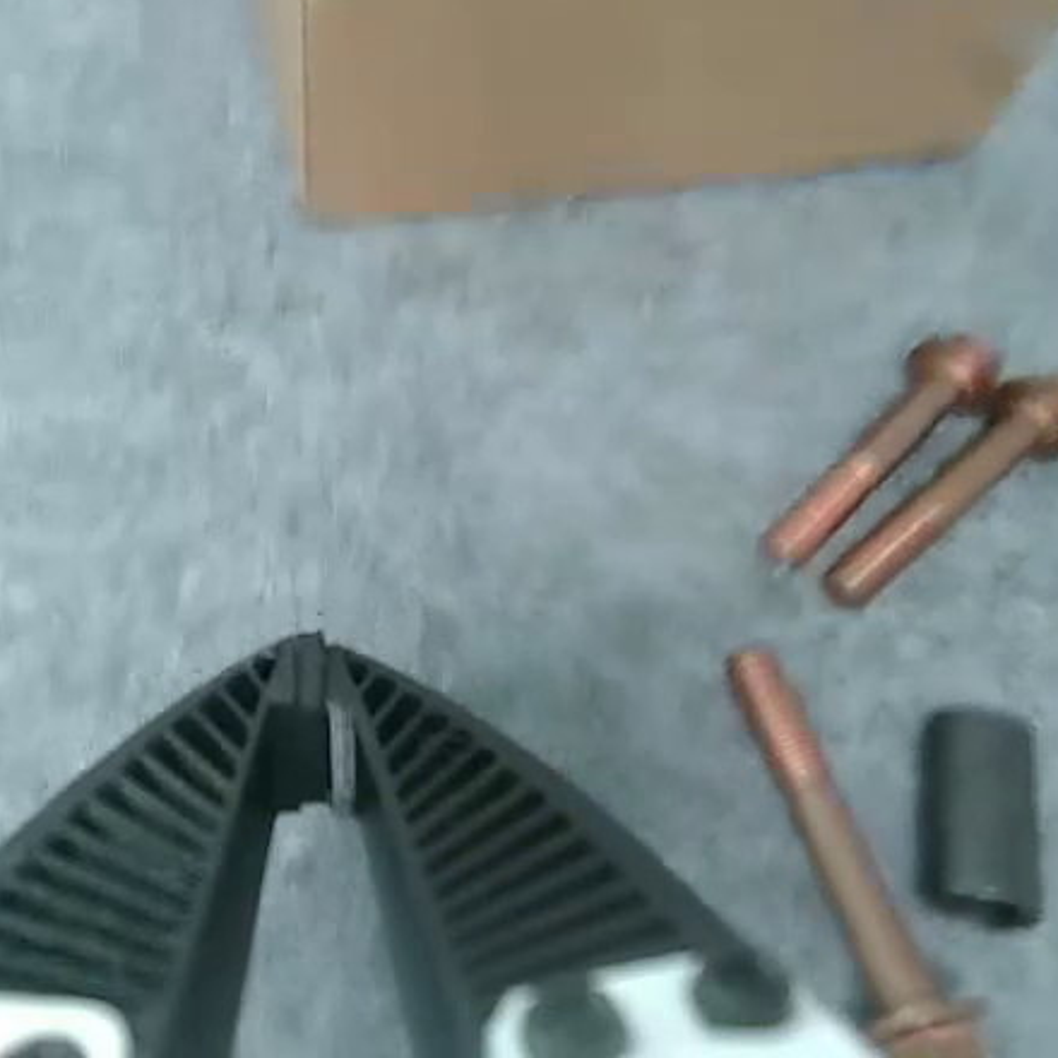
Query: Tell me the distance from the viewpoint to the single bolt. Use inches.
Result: 7.4
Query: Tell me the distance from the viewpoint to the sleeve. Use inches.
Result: 7.4
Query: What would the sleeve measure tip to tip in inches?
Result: 1.4
